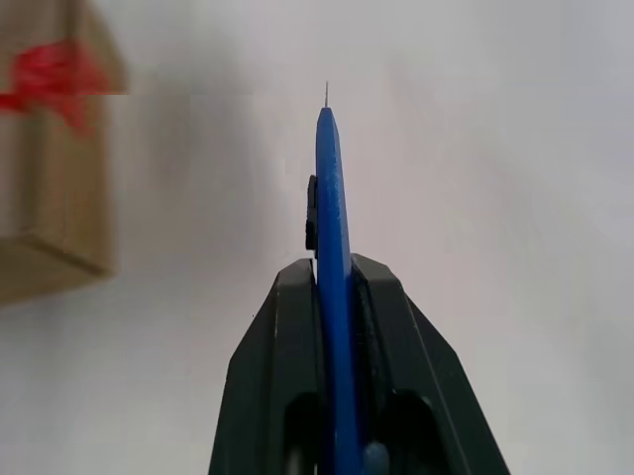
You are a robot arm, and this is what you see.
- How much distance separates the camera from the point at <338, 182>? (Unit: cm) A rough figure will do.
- 9 cm.
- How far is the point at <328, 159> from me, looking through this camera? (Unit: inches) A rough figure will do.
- 4 in.
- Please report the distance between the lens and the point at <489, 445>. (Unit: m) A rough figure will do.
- 0.05 m.
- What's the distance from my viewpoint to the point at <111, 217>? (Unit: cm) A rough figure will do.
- 22 cm.
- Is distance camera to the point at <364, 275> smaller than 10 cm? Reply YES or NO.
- YES.
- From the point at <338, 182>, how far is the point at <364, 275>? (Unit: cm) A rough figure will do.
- 3 cm.
